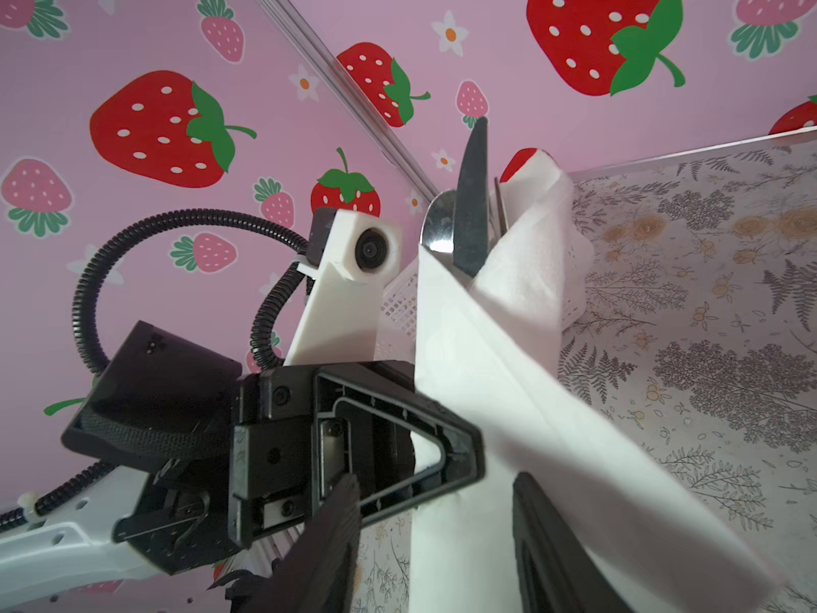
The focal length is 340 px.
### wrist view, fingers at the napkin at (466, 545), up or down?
Down

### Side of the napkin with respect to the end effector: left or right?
Right

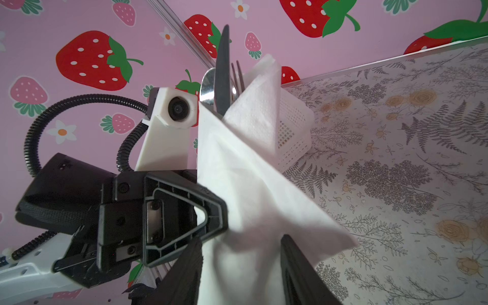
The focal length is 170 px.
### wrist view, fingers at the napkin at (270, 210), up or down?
Up

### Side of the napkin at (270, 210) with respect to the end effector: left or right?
Right

